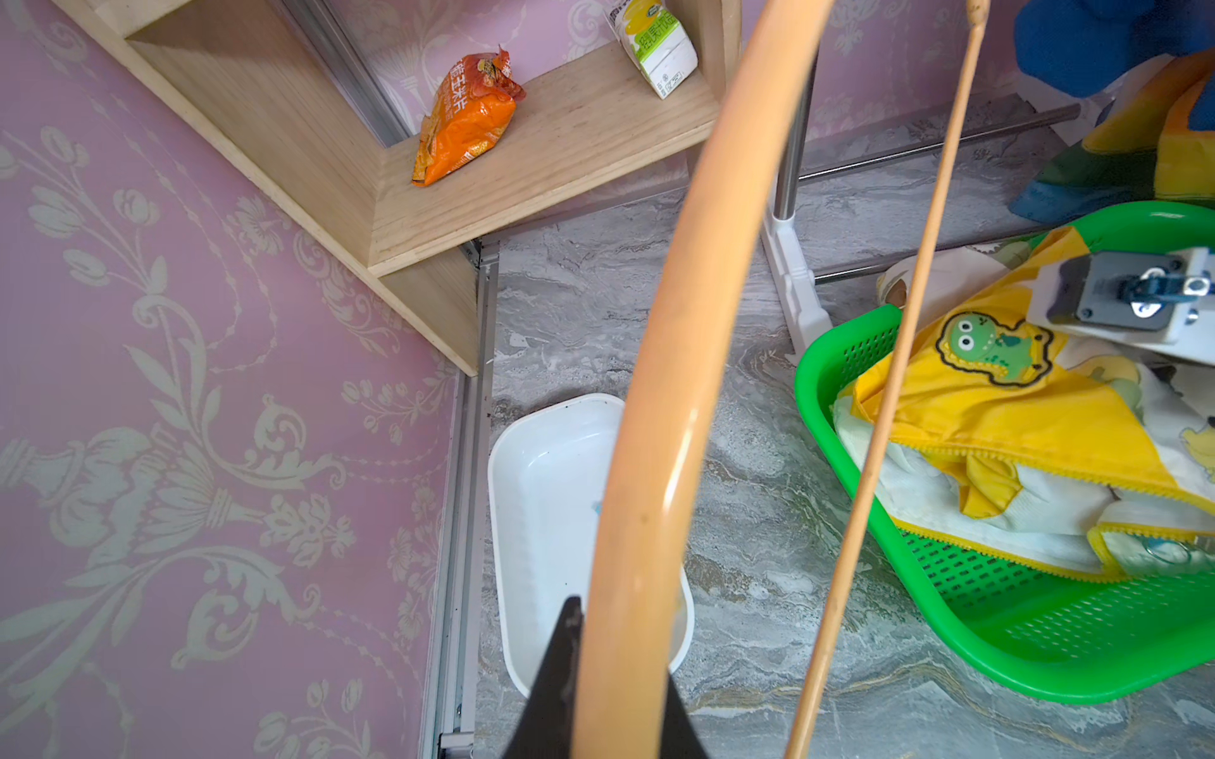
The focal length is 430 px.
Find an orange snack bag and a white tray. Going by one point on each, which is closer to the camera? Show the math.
Orange snack bag: pixel (478, 96), depth ≈ 40.9 cm
White tray: pixel (550, 456), depth ≈ 49.7 cm
Depths: 40.9 < 49.7
Closer to the camera: orange snack bag
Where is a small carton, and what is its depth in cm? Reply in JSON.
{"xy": [652, 35], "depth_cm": 37.7}
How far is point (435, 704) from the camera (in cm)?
44.2
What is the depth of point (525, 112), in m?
0.475
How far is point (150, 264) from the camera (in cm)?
28.8
